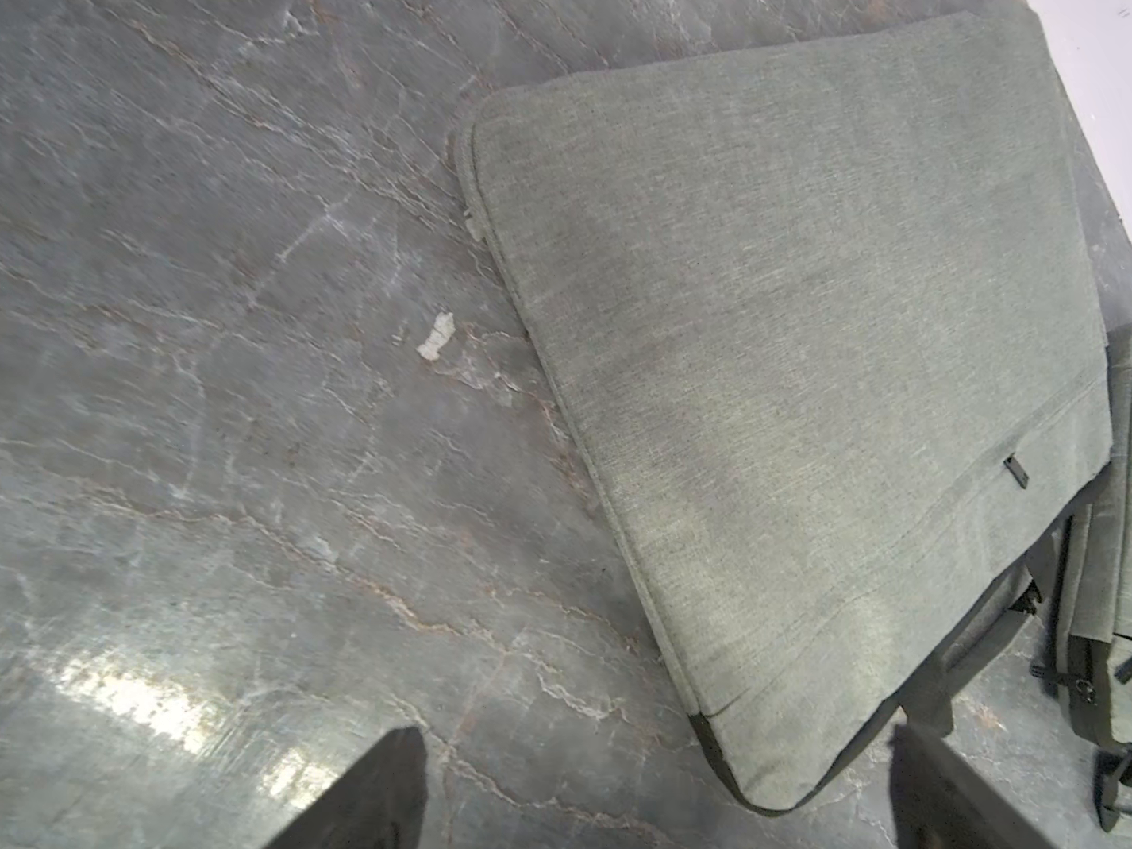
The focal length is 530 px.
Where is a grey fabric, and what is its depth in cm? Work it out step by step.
Position in the image: (784, 239)
Edges: (740, 52), (888, 694)
Size in pixels = √((888 - 740)² + (694 - 52)²) = 659 px
True size ≈ 29.1 cm
Distance = focal length × true size / size in pixels = 530 × 29.1 / 659 = 23.4 cm
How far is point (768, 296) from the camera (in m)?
0.222
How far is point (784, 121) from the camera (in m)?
0.236
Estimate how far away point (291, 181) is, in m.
0.180
